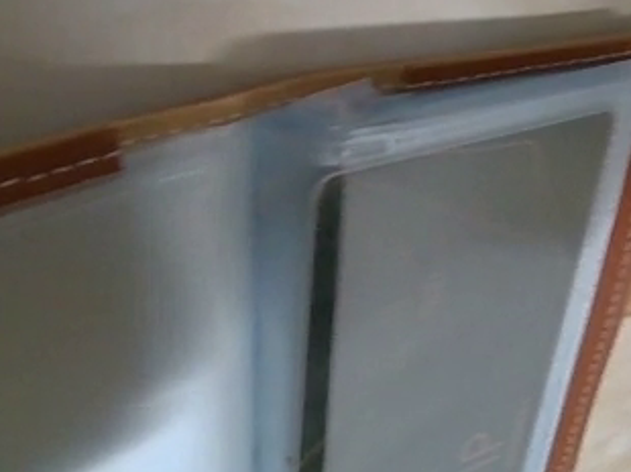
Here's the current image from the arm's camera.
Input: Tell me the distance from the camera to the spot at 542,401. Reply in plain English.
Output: The spot at 542,401 sits about 15.6 centimetres away.
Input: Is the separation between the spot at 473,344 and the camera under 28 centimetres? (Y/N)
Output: Y
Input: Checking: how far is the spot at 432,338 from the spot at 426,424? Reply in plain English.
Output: Around 1.8 centimetres, point to point.
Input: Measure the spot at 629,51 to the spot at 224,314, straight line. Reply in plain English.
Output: My estimate is 7.7 centimetres.
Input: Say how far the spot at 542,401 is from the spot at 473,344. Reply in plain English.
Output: Somewhere around 3.4 centimetres.
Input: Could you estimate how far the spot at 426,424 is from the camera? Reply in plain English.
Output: The camera is 13.3 centimetres from the spot at 426,424.
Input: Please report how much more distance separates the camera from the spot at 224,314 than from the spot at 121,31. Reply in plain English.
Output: The spot at 224,314 is 2.3 centimetres farther back.
